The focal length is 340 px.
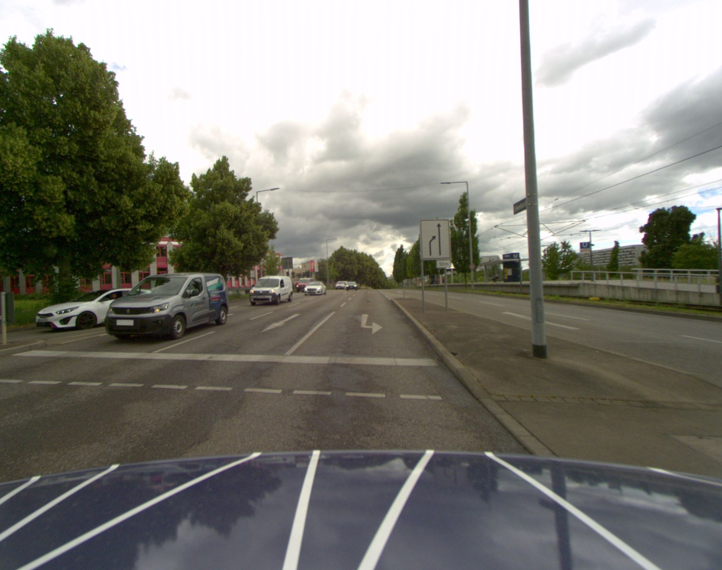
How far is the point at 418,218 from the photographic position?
13.6 m

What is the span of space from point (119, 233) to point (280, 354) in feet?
38.1

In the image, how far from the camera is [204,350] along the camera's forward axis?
7605 millimetres

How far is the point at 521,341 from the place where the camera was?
821 centimetres

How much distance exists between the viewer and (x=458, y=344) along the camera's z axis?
7717 millimetres

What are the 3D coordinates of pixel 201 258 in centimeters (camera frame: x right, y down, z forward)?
(-1302, -216, 2554)

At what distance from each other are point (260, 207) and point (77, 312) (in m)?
20.4

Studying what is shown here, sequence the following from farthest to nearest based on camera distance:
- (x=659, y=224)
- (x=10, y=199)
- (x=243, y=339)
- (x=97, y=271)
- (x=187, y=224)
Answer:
(x=659, y=224), (x=187, y=224), (x=97, y=271), (x=10, y=199), (x=243, y=339)

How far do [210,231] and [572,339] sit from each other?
23557 millimetres

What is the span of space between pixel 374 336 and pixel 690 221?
59.6 m

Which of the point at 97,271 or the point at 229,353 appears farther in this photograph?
the point at 97,271

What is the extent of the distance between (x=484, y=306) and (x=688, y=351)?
35.5 ft

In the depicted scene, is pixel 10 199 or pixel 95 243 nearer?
pixel 10 199

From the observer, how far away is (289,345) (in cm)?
819

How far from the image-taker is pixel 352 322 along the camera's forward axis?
40.5 feet

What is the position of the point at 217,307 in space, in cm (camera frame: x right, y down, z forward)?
(-476, 74, 1043)

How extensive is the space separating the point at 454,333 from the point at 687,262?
42.8 meters

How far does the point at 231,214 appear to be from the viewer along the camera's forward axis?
24817 mm

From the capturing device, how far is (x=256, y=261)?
3176 cm

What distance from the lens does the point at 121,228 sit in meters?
13.5

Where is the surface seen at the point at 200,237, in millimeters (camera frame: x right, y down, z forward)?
(-13260, -3922, 25926)

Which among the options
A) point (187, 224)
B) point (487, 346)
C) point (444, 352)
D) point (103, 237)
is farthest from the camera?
point (187, 224)

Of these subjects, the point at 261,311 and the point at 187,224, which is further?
the point at 187,224
